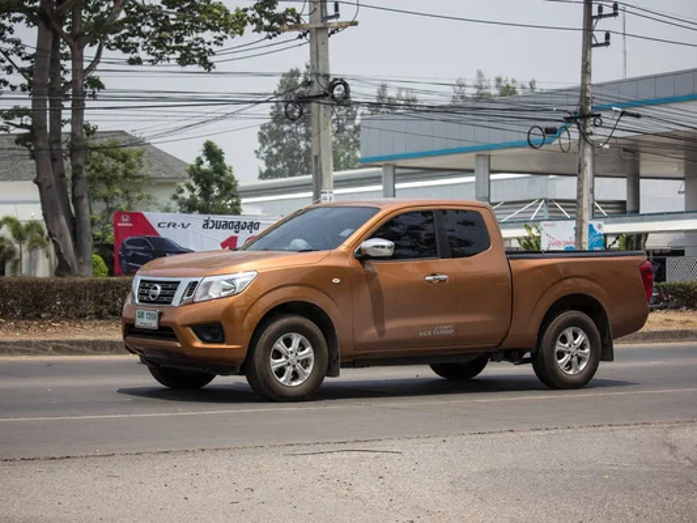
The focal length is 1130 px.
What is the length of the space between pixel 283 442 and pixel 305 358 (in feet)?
7.22

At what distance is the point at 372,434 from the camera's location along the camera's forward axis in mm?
8266

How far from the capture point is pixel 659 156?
163ft

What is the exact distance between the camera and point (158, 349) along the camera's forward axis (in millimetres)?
9892

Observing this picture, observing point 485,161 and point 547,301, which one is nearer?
point 547,301

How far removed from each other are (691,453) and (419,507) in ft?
9.17

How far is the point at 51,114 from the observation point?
2825 centimetres

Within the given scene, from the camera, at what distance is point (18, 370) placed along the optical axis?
13320 millimetres

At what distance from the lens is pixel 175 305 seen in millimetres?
9744

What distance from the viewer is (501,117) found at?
46151 mm

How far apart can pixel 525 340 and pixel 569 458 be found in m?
3.98

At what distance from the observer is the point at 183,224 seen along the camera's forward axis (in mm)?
25423

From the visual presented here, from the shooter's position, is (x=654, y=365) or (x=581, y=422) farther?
(x=654, y=365)

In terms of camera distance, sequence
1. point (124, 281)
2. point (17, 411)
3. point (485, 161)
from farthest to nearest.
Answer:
point (485, 161) → point (124, 281) → point (17, 411)

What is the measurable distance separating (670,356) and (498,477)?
39.3ft

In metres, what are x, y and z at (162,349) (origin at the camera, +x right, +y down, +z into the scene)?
(-1.63, 0.77, 9.85)

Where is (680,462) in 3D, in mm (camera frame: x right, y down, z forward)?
(2222, 1343, 7540)

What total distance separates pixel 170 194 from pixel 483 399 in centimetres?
5402

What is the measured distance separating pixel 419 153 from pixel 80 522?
44968mm

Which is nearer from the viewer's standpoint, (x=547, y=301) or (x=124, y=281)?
(x=547, y=301)

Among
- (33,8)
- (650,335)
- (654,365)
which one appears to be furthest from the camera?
(33,8)

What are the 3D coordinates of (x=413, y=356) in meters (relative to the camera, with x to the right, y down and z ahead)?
(0.62, 0.90, 10.72)

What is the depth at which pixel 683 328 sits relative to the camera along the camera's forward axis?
2336cm
